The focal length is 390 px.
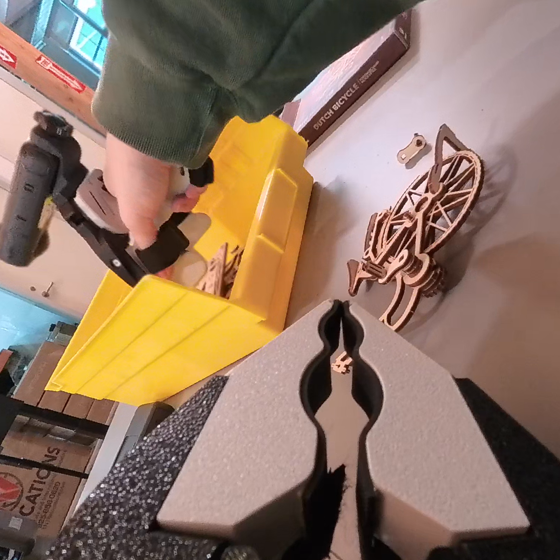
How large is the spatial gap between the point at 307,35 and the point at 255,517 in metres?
0.256

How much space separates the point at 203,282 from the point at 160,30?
0.881 feet

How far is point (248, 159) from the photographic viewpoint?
1.412ft

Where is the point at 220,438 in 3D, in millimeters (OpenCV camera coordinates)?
(-11, 33, 78)

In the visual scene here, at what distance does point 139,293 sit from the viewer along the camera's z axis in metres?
0.265

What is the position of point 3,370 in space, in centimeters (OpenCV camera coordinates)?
(-95.8, 34.8, 153.3)

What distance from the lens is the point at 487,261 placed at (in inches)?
6.81

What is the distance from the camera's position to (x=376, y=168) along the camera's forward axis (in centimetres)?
31.5

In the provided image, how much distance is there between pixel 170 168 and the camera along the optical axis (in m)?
0.341

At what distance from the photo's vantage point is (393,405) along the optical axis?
0.081 metres

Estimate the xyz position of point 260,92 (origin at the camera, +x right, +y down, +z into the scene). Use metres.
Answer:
(-0.008, -0.114, 0.279)

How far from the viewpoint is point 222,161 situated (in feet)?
1.428

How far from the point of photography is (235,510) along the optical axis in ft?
0.205

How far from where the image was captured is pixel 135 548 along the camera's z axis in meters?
0.059
